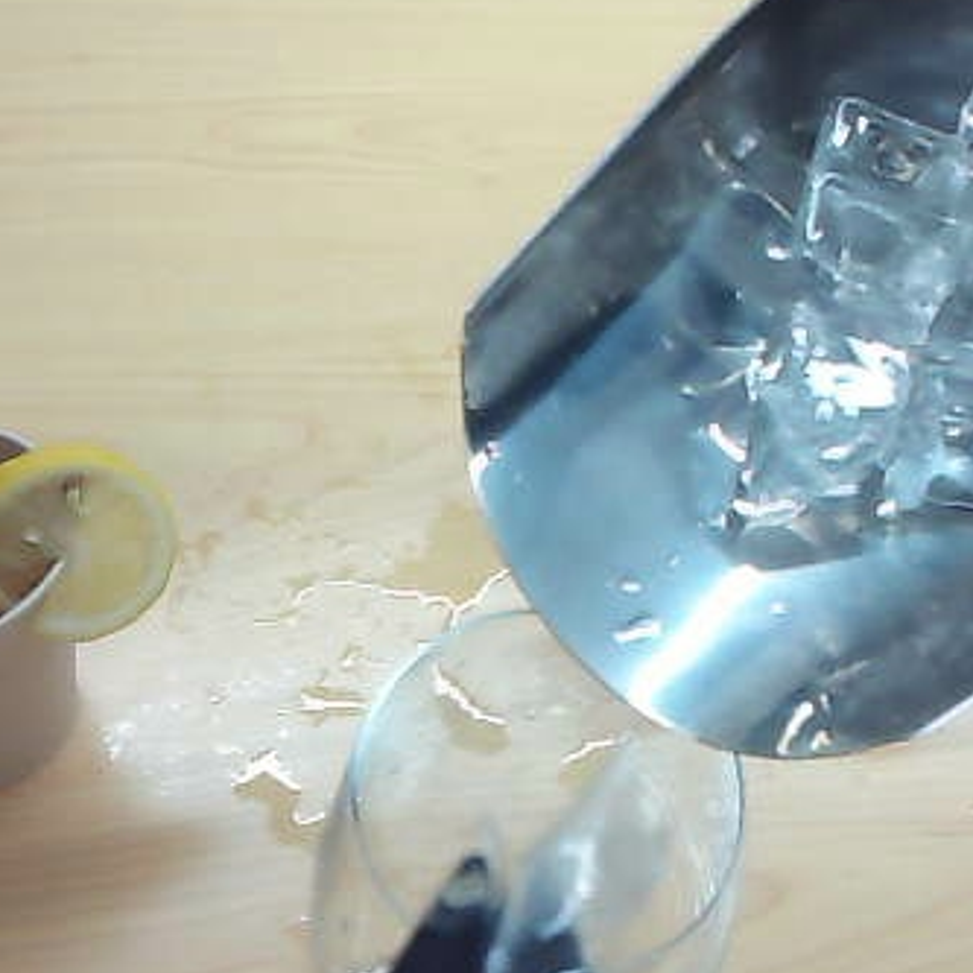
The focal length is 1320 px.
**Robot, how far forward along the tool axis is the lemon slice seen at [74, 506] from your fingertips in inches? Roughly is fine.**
9

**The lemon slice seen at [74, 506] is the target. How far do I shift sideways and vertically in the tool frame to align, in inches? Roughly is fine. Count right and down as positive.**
(-5, 5)

